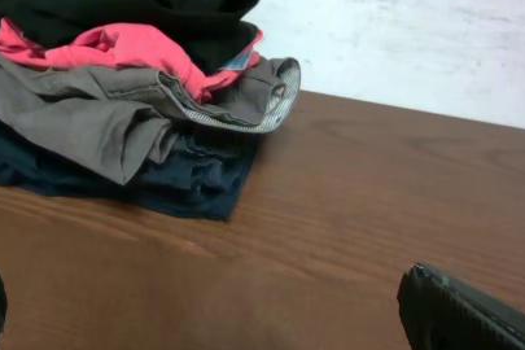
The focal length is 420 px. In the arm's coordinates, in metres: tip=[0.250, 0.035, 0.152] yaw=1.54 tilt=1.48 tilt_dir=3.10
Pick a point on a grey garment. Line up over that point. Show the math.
Grey garment: at (66, 100)
Going straight down, the gripper lands: below the picture
Gap right in the picture: about -0.087 m
Gap up in the picture: about 0.198 m
Picture right, in the arm's axes = (cos(yaw), sin(yaw)) = (cos(1.54), sin(1.54)) = (0.031, 1.000)
Picture up, in the arm's axes = (-sin(yaw), cos(yaw)) = (-1.000, 0.031)
Move = gap right * picture right + gap up * picture up = -0.087 * (0.031, 1.000) + 0.198 * (-1.000, 0.031) = (-0.201, -0.081) m
Target = tip + move = (0.250, 0.035) + (-0.201, -0.081) = (0.049, -0.046) m
Length of the move = sqrt((-0.201)^2 + (-0.081)^2) = 0.217 m
Lined up already (within 0.02 m)? 0.217 >= 0.02, so no
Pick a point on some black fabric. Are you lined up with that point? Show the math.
Black fabric: at (126, 1)
Going straight down, the gripper lands: below the picture
Gap right in the picture: about -0.058 m
Gap up in the picture: about 0.258 m
Picture right, in the arm's axes = (cos(yaw), sin(yaw)) = (cos(1.54), sin(1.54)) = (0.031, 1.000)
Picture up, in the arm's axes = (-sin(yaw), cos(yaw)) = (-1.000, 0.031)
Move = gap right * picture right + gap up * picture up = -0.058 * (0.031, 1.000) + 0.258 * (-1.000, 0.031) = (-0.260, -0.050) m
Target = tip + move = (0.250, 0.035) + (-0.260, -0.050) = (-0.010, -0.015) m
Length of the move = sqrt((-0.260)^2 + (-0.050)^2) = 0.265 m
Lined up (within 0.02 m)? 0.265 >= 0.02, so no
